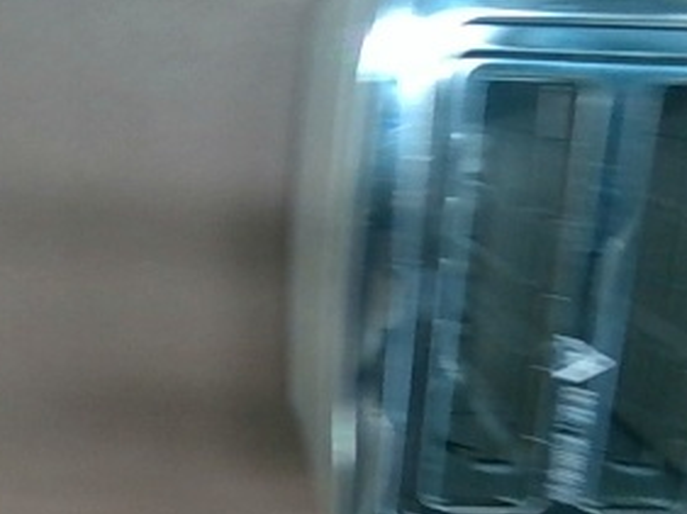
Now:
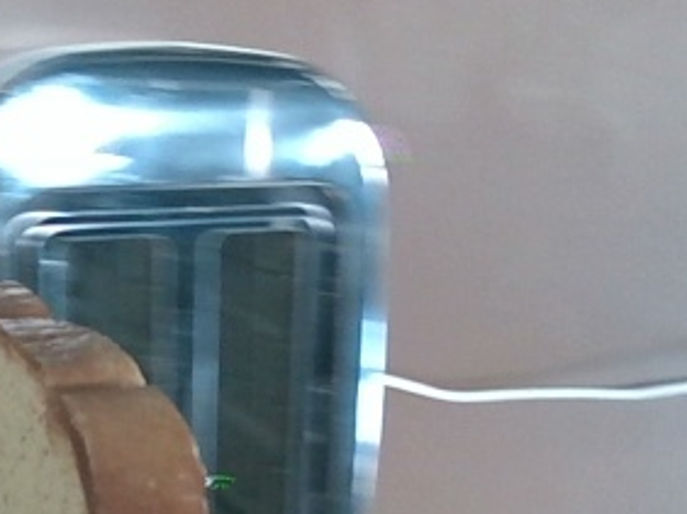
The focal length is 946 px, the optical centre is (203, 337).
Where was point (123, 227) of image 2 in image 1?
[548, 66]
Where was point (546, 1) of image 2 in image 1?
out of view
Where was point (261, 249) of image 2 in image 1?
out of view
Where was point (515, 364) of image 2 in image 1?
out of view
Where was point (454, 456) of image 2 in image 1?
out of view
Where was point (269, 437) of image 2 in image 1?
out of view
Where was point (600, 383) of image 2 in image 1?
out of view
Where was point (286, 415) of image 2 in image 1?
out of view
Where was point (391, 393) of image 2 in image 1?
out of view
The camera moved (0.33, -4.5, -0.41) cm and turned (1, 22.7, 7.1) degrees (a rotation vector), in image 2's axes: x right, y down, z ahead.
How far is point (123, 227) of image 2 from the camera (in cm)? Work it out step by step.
Same point in image 1: (548, 66)
Lens distortion: small
With the camera's turn undone = (548, 66) rotated by (-1, -22.7, -7.1) degrees = (127, 82)
Disparity in y = 82 - 227 = -145 px
Pixels from centre = 82 - 337 = -255 px
Depth = (focal length × move down - pixels from centre × move ahead) / disparity = (946 × (-4.5) - (-255) × (-0.41)) / (-145) = (-4257 - 104.55) / (-145) = -4361.55 / (-145) = 30.1 cm
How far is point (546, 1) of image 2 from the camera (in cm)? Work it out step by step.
Same point in image 1: out of view, so can't triangulate
Depth by eye ≈ 55.9 cm
